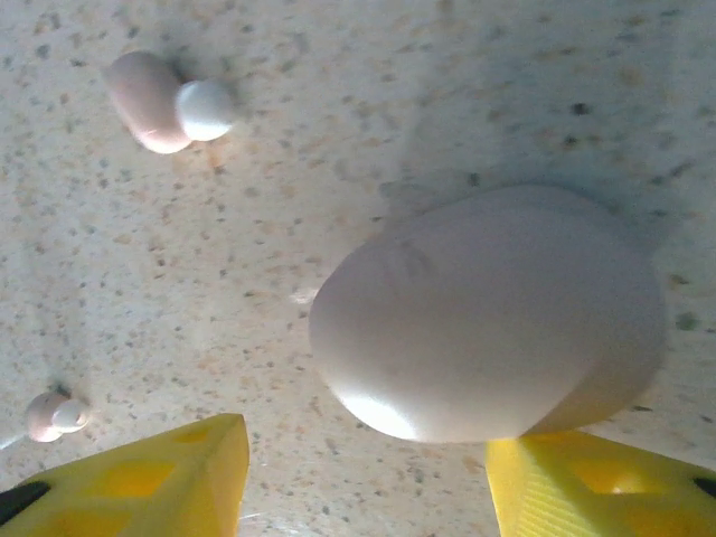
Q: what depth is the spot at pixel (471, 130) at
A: 81 millimetres
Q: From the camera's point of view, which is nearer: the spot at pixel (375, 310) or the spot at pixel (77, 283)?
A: the spot at pixel (375, 310)
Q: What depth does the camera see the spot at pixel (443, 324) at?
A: 78 millimetres
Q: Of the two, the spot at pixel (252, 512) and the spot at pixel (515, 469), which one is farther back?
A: the spot at pixel (252, 512)
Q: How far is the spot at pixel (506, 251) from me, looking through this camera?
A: 73 millimetres
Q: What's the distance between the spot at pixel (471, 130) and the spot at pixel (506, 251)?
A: 24 millimetres
